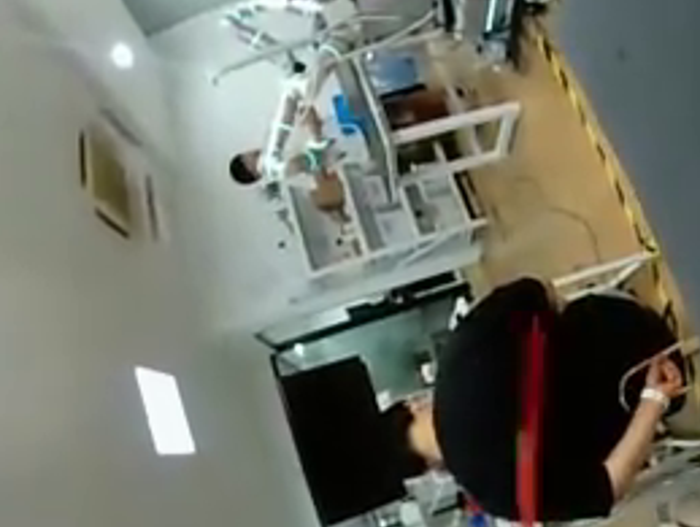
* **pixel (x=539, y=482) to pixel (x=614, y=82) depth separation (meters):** 0.68
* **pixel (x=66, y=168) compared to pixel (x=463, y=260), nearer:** pixel (x=66, y=168)
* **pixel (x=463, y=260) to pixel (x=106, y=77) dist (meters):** 3.49
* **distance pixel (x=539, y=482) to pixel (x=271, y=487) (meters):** 4.55
